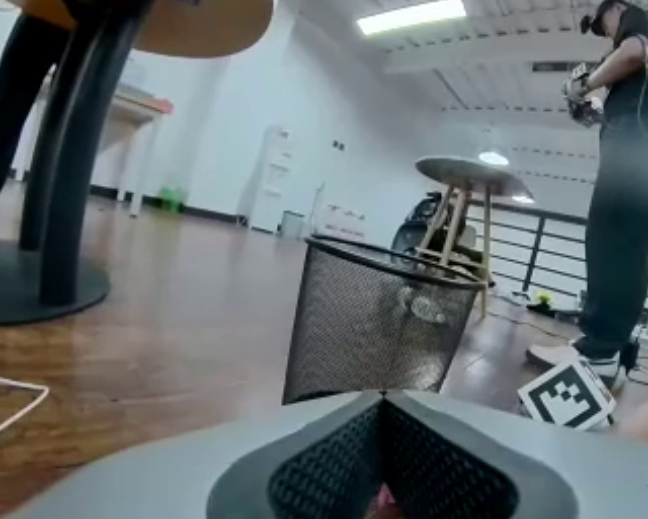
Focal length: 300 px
**Is point (572, 27) nearer to the point the photo was taken from than point (416, 67)?
A: No
B: Yes**
B

**is point (379, 17) more distant from the lens than point (418, 53)
A: Yes
B: No**
B

**Between point (379, 17) and point (418, 53), what's the distance?
A: 12.23 meters
B: 5.91 meters
C: 2.85 meters
D: 1.38 meters**
D

**which is nearer, point (448, 63) or point (412, 244)
A: point (412, 244)
B: point (448, 63)**
A

